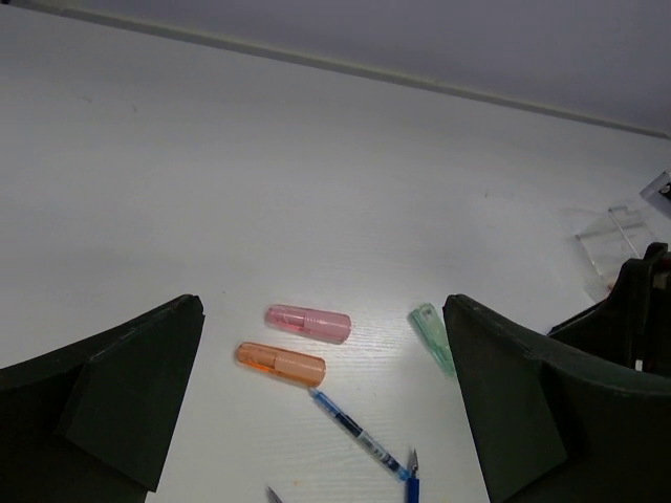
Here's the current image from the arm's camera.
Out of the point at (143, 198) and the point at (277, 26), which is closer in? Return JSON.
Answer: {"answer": "point at (143, 198)"}
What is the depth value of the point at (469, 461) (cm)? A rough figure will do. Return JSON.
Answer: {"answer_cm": 39}
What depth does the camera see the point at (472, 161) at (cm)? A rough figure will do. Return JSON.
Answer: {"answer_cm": 59}
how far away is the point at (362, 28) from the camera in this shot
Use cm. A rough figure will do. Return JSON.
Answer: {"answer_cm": 59}
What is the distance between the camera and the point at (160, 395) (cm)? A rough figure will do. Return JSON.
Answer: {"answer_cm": 12}
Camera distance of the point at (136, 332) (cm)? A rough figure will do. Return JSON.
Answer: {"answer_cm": 10}
